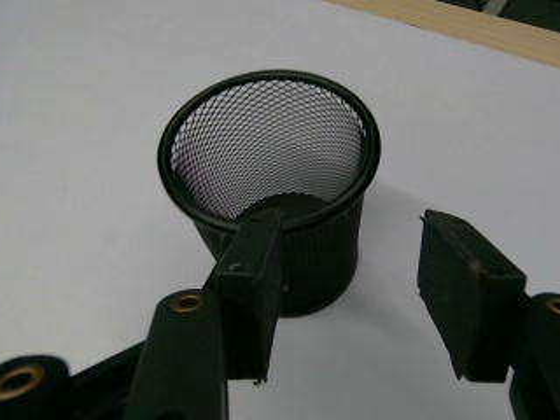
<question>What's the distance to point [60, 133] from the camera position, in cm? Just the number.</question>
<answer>31.8</answer>
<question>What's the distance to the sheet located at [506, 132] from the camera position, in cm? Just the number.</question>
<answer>27.7</answer>
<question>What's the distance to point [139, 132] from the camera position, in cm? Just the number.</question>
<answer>31.2</answer>
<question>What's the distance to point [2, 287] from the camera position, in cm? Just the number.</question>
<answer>24.5</answer>
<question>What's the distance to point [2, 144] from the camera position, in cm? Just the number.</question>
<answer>31.7</answer>
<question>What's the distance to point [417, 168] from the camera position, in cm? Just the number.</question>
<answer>26.6</answer>
